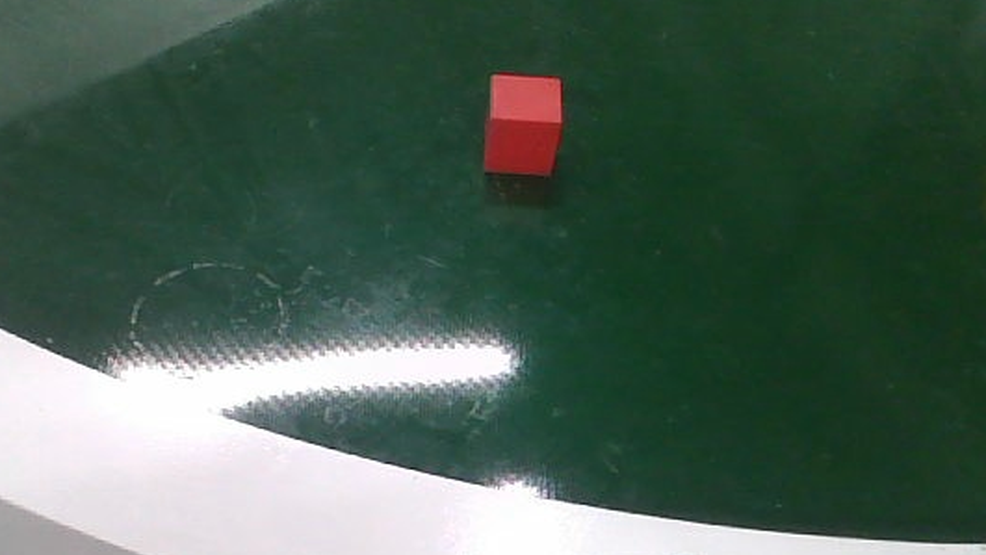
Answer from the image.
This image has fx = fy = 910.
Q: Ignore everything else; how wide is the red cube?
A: 36 millimetres, roughly.
